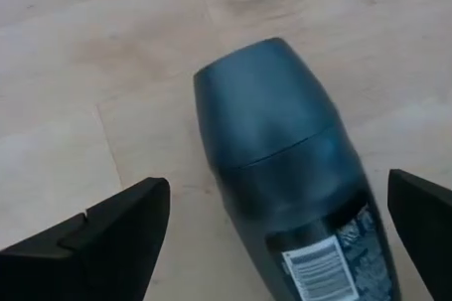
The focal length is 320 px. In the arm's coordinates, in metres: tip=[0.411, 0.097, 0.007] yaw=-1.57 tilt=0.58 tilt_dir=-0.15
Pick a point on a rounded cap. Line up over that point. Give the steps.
Rounded cap: pixel (264, 102)
Going straight down, the gripper lands at: (276, 182)
Offset right in the picture ≈ -0.009 m
Offset up in the picture ≈ 0.018 m
Picture right, in the arm's axes = (cos(yaw), sin(yaw)) = (cos(-1.57), sin(-1.57)) = (0.001, -1.000)
Picture up, in the arm's axes = (-sin(yaw), cos(yaw)) = (1.000, 0.001)
Move = offset right × picture right + offset up × picture up = -0.009 × (0.001, -1.000) + 0.018 × (1.000, 0.001) = (0.018, 0.009) m
New position = tip + move = (0.411, 0.097) + (0.018, 0.009) = (0.429, 0.106) m
Distance to move = √(0.018² + 0.009²) = 0.02012 m
Lined up before the move (within 0.02 m)? 0.02012 ≥ 0.02, so no
